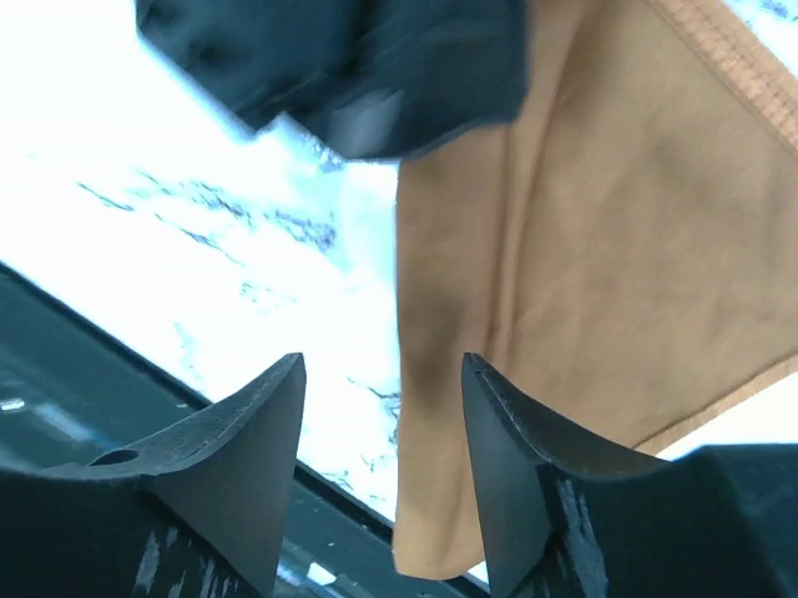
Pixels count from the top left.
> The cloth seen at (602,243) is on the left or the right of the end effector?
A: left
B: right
B
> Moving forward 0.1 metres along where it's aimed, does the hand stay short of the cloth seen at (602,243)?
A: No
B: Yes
A
